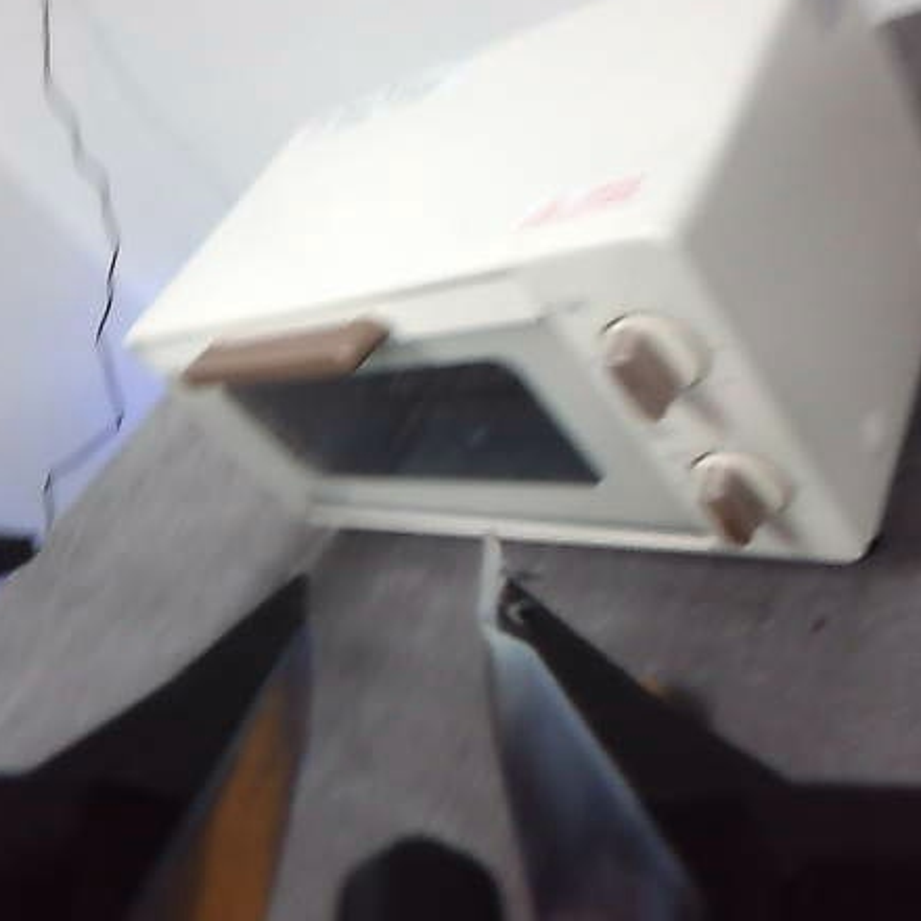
<question>left shift needed to align gripper with the handle?</question>
<answer>yes</answer>
<question>How far to go forward till I'm level with the handle?</question>
<answer>about 26.4 centimetres</answer>
